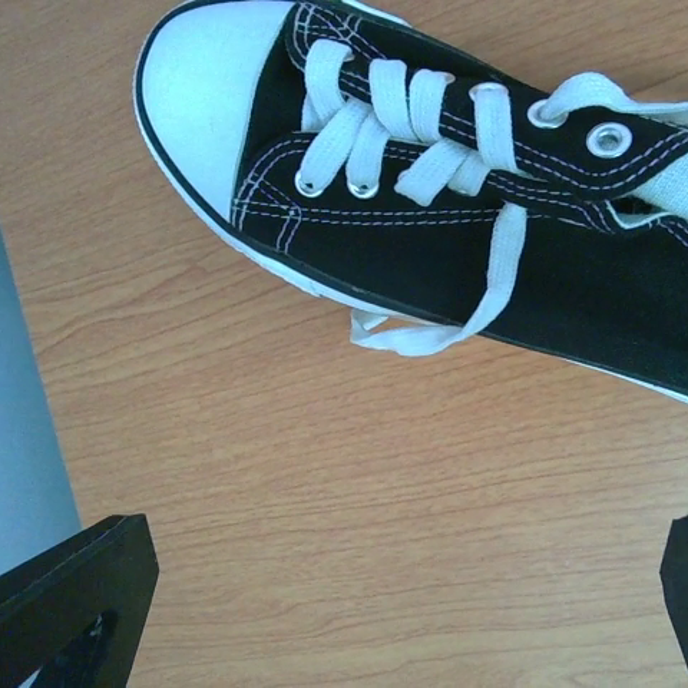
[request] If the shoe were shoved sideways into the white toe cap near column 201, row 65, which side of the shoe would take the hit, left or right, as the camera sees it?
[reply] Left.
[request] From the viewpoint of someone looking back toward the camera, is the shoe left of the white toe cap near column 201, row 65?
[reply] Yes.
